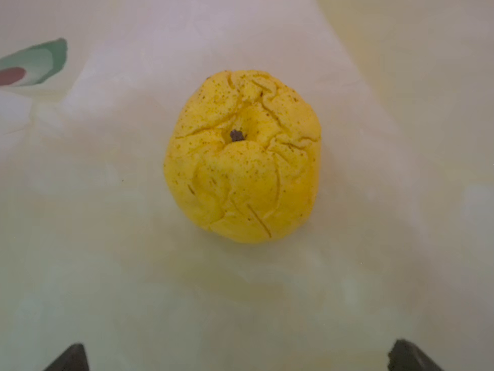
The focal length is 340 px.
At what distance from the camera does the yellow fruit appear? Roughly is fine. About 5 in.
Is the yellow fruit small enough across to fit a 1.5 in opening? no
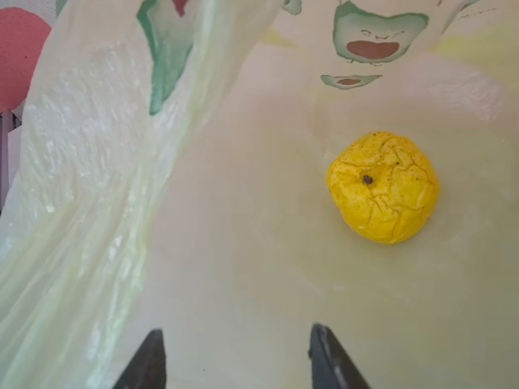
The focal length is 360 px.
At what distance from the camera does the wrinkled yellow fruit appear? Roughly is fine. About 9 in.
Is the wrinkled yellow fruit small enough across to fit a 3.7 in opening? yes
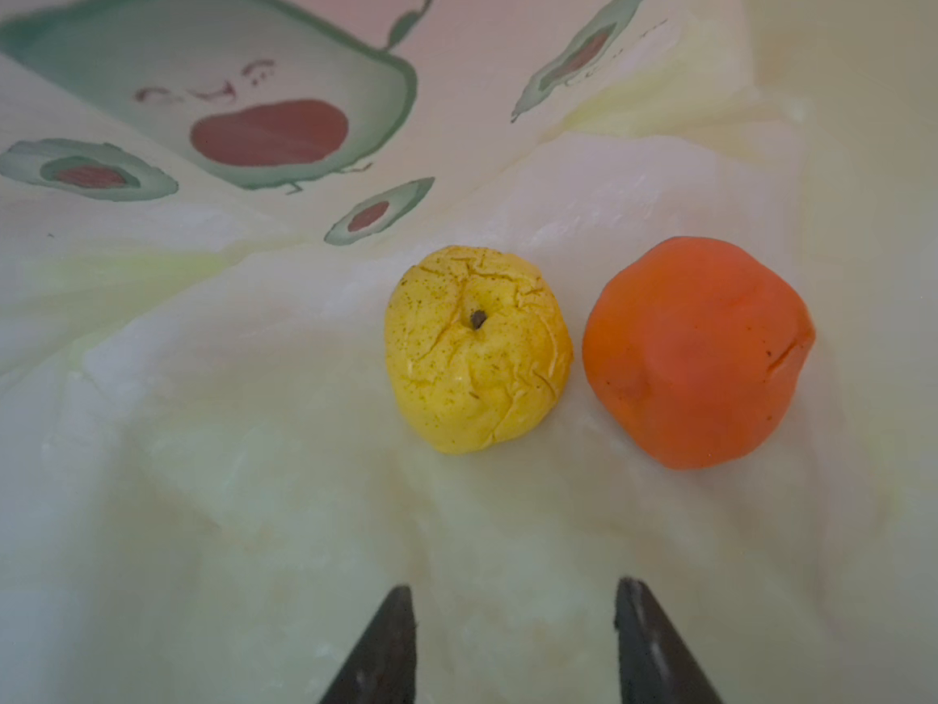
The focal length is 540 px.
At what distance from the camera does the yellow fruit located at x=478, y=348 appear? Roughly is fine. About 7 in.
